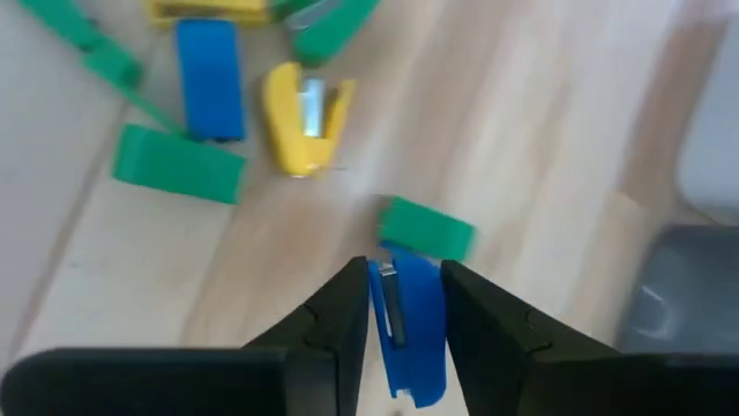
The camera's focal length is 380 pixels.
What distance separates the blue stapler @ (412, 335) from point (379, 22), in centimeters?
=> about 12.3 cm
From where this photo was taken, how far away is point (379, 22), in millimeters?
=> about 153 mm
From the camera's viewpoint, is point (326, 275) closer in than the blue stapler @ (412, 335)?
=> nope
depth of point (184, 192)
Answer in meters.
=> about 0.118 m
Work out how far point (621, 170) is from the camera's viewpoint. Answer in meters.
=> about 0.205 m
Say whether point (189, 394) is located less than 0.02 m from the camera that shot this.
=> nope
